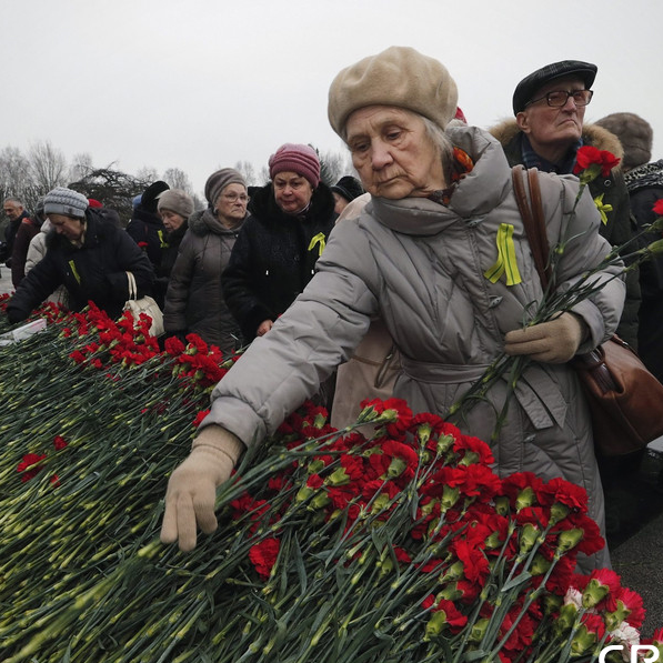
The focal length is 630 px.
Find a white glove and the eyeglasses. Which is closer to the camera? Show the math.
White glove: at (199, 486), depth ≈ 76.6 cm
Eyeglasses: at (563, 98), depth ≈ 148.9 cm
Depths: 76.6 < 148.9
Closer: white glove
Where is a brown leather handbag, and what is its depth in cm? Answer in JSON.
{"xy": [602, 365], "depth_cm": 106.9}
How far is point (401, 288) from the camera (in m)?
0.99
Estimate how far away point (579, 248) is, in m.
1.05
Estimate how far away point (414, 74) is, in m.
0.94
